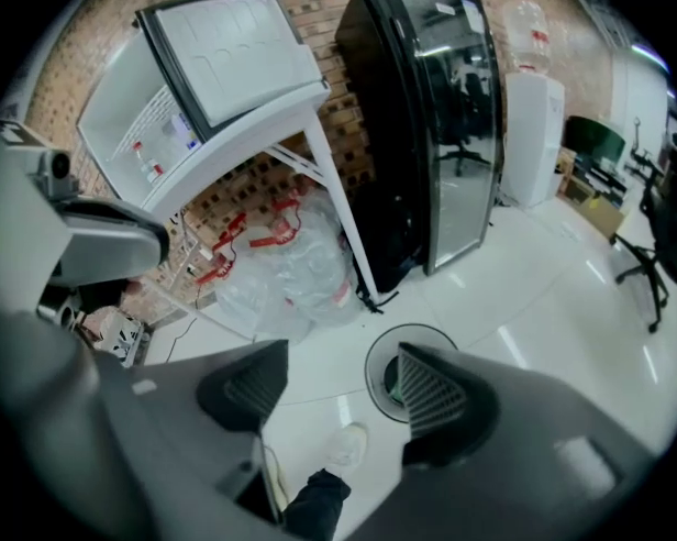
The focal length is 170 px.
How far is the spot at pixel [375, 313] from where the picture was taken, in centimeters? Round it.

73

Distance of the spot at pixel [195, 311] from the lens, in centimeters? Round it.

58

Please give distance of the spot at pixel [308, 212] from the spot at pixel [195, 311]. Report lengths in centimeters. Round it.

64

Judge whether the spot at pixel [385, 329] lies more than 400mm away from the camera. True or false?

True.

